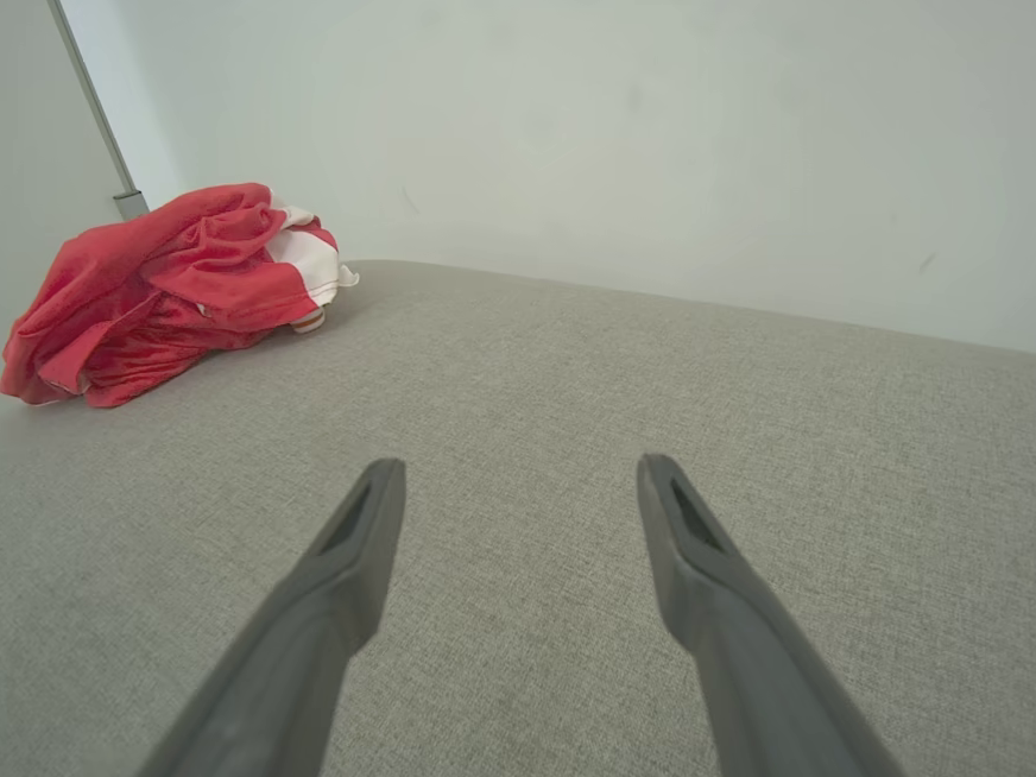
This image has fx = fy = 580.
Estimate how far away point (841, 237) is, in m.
0.525
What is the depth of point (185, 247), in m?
0.395
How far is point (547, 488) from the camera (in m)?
0.263
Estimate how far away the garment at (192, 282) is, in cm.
39.2
